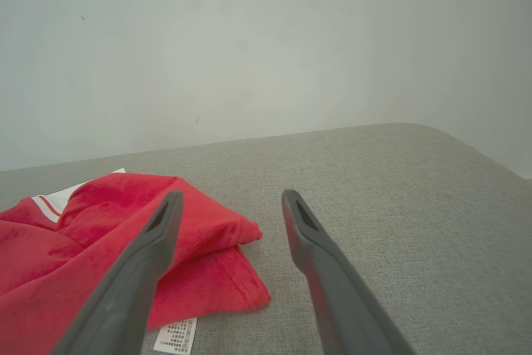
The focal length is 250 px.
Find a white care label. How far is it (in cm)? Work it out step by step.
Pixel: (174, 340)
Endpoints: (159, 331), (193, 337)
Size in pixels = sqrt((193 - 159)^2 + (337 - 331)^2) = 35 px
Physical size: about 2.5 cm
Depth = focal length * physical size / size in pixels = 250 * 2.5 / 35 = 17.9 cm
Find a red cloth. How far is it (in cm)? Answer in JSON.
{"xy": [11, 267], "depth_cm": 19.5}
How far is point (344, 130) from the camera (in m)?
0.437
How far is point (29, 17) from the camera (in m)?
0.480
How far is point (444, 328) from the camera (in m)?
0.151
